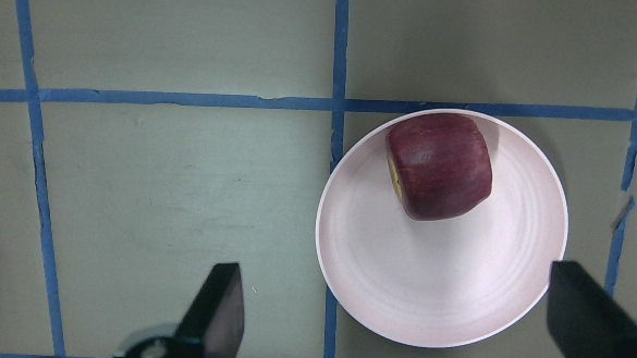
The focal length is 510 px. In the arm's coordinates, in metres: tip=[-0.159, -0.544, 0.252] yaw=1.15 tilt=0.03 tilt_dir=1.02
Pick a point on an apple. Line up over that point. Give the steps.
Apple: pixel (439, 163)
Going straight down, the gripper lands at: (371, 141)
Error right in the picture ≈ 0.043 m
Error up in the picture ≈ -0.006 m
Picture right, in the arm's axes = (cos(yaw), sin(yaw)) = (cos(1.15), sin(1.15)) = (0.408, 0.913)
Picture up, in the arm's axes = (-sin(yaw), cos(yaw)) = (-0.913, 0.408)
Move = error right × picture right + error up × picture up = 0.043 × (0.408, 0.913) + (-0.006) × (-0.913, 0.408) = (0.023, 0.037) m
Goal = tip + move = (-0.159, -0.544) + (0.023, 0.037) = (-0.136, -0.507) m
Distance to move = √(0.023² + 0.037²) = 0.044 m
Lined up already (within 0.02 m)? 0.044 ≥ 0.02, so no
